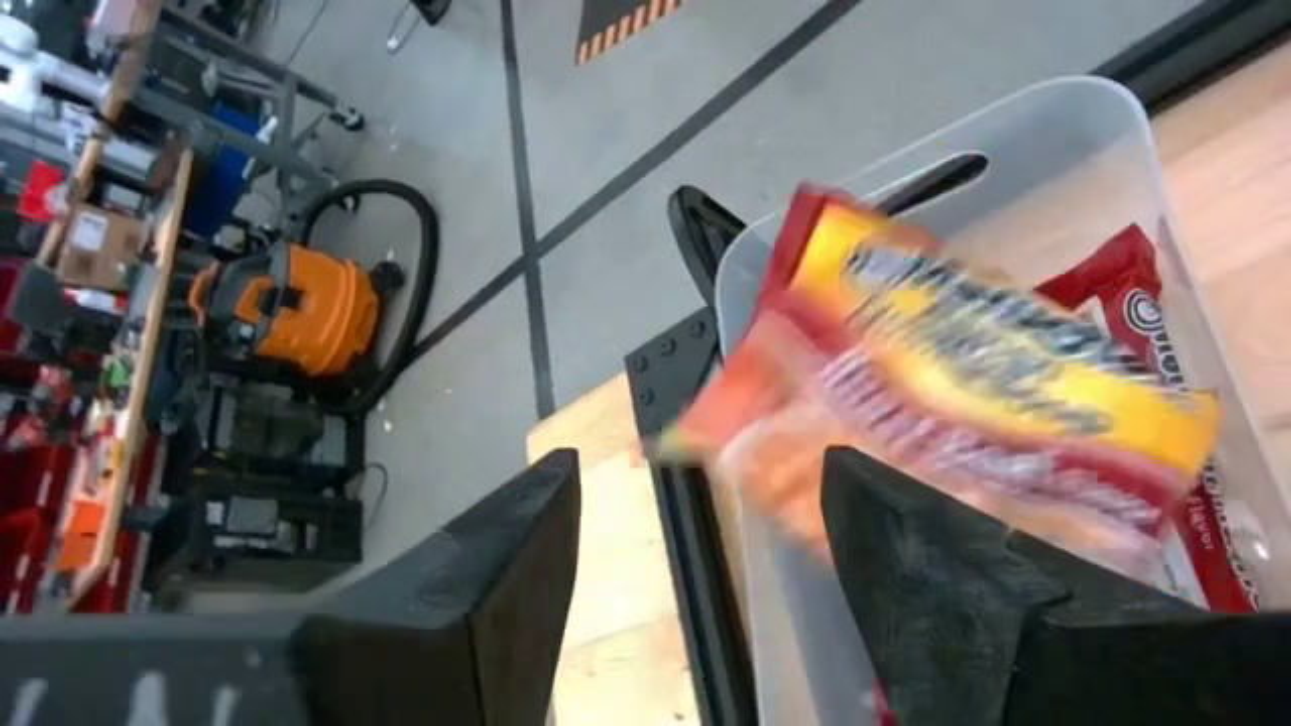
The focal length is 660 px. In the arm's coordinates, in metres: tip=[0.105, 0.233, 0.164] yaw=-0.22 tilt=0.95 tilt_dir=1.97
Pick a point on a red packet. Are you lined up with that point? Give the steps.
Red packet: at (1140, 303)
Spot straight below the gripper: (981, 558)
Offset right in the picture ≈ 0.065 m
Offset up in the picture ≈ 0.068 m
Picture right, in the arm's axes = (cos(yaw), sin(yaw)) = (cos(-0.22), sin(-0.22)) = (0.976, -0.218)
Picture up, in the arm's axes = (-sin(yaw), cos(yaw)) = (0.218, 0.976)
Move = offset right * picture right + offset up * picture up = 0.065 * (0.976, -0.218) + 0.068 * (0.218, 0.976) = (0.078, 0.052) m
Goal = tip + move = (0.105, 0.233) + (0.078, 0.052) = (0.183, 0.285) m
Length of the move = sqrt(0.078^2 + 0.052^2) = 0.094 m
Lined up (within 0.02 m)? 0.094 >= 0.02, so no
